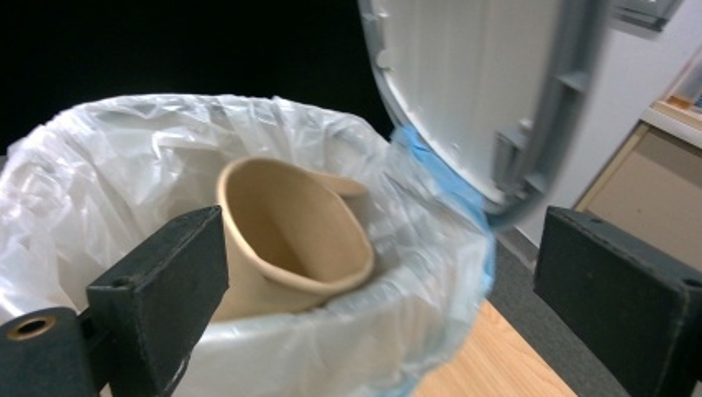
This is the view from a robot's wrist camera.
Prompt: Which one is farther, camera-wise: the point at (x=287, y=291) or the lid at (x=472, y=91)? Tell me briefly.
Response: The lid at (x=472, y=91).

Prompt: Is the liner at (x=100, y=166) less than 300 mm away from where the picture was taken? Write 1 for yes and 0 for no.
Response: 1

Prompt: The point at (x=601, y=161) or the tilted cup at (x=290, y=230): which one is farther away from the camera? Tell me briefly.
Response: That's the point at (x=601, y=161).

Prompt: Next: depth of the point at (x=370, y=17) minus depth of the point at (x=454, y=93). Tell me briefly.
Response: About 62 mm.

